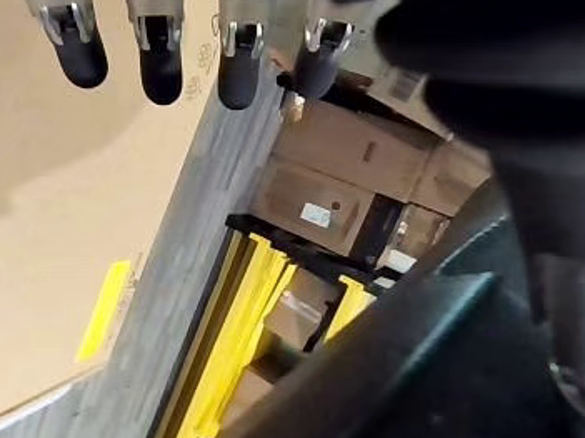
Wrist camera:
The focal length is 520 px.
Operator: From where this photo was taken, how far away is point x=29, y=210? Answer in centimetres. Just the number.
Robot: 29.2
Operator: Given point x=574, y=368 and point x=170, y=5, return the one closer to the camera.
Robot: point x=574, y=368
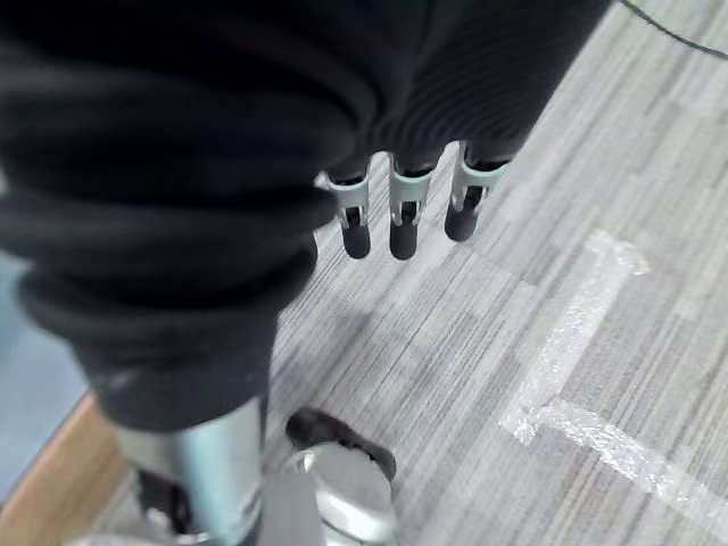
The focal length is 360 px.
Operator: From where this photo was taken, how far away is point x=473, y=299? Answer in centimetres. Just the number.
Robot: 52.8
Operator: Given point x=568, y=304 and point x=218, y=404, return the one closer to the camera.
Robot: point x=218, y=404
